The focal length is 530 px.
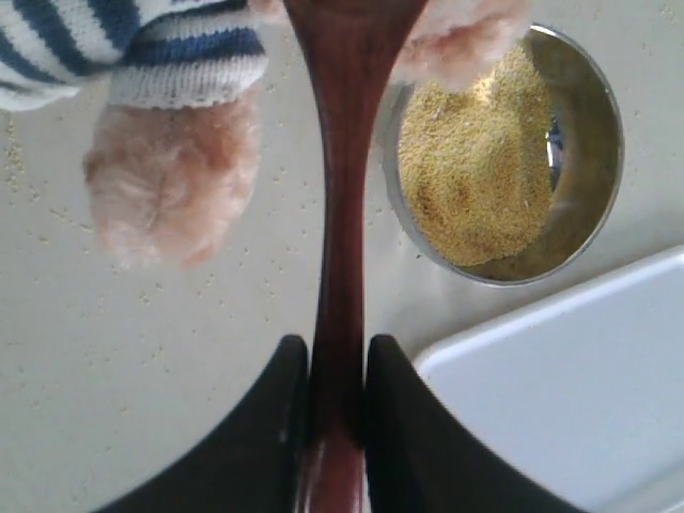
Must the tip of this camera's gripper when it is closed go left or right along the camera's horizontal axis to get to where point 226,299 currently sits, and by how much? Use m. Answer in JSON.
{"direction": "left", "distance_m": 0.067}

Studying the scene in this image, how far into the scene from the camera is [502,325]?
355mm

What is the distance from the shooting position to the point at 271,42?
30.6 cm

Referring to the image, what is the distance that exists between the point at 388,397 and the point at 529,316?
29.9 centimetres

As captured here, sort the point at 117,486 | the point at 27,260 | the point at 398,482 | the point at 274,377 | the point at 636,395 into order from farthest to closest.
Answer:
1. the point at 636,395
2. the point at 117,486
3. the point at 27,260
4. the point at 274,377
5. the point at 398,482

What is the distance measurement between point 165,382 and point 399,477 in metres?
0.266

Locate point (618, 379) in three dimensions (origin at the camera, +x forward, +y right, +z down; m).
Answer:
(0.394, 0.206, 0.108)

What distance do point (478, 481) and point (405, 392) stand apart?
0.083ft

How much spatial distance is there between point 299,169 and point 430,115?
0.085 m

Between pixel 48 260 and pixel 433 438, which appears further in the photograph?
pixel 48 260

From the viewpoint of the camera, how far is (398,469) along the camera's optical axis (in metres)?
0.073

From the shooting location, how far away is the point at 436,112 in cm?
28.0

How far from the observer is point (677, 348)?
40.6 centimetres

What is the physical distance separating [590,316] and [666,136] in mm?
144

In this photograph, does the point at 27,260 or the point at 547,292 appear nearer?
the point at 27,260

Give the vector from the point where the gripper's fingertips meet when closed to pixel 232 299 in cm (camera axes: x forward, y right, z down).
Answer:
(19.4, -6.4, 0.7)

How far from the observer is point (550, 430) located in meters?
0.382

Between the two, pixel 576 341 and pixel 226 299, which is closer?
pixel 226 299

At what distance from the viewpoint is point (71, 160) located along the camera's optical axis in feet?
0.935

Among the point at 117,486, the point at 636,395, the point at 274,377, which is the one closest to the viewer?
the point at 274,377

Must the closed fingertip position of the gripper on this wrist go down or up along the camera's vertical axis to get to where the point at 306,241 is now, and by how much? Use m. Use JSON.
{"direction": "up", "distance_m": 0.028}

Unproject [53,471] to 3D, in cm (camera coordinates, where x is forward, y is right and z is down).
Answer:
(29.6, -15.9, 13.3)

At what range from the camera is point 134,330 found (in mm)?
301

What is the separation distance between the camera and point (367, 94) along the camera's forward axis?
0.354ft

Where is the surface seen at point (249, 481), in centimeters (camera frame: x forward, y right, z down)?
(6.5, -1.1, 3.0)

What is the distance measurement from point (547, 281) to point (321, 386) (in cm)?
30.8

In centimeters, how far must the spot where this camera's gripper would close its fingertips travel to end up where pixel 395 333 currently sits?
23.0
